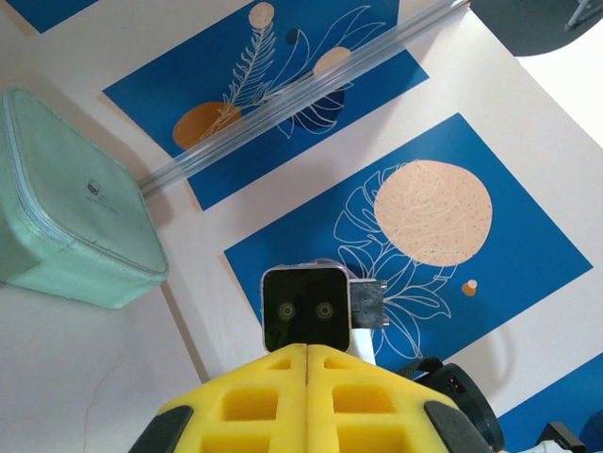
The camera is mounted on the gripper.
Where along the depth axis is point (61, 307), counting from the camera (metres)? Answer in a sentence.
Point (61, 307) lies at roughly 0.439 metres from the camera.

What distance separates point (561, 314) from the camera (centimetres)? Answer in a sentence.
From the viewpoint of this photo, point (561, 314) is 69.7 centimetres away.

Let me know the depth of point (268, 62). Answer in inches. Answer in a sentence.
Point (268, 62) sits 30.3 inches from the camera.

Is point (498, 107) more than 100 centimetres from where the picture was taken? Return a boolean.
False

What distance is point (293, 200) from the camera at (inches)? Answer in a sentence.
Point (293, 200) lies at roughly 32.8 inches from the camera.

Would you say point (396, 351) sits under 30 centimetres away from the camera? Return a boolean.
False

